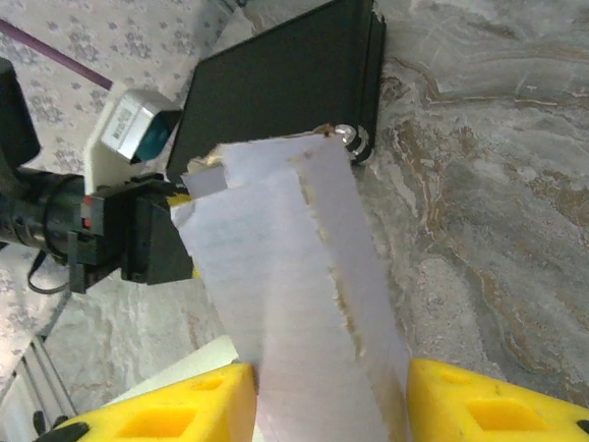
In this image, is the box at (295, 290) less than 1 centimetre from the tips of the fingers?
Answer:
No.
